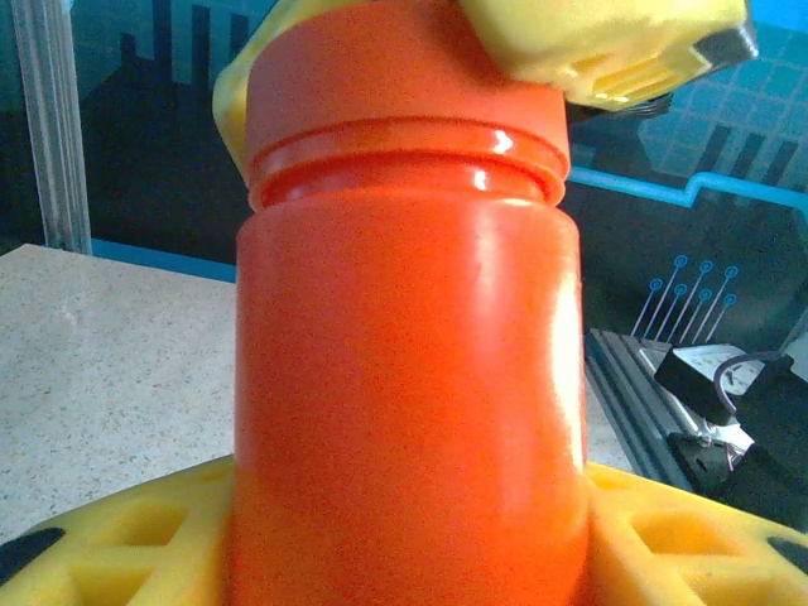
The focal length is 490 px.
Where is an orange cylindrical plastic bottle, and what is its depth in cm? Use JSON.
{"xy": [410, 426], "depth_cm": 5.3}
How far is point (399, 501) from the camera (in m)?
0.053
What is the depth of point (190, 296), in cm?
57.2
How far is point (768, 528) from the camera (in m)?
0.062
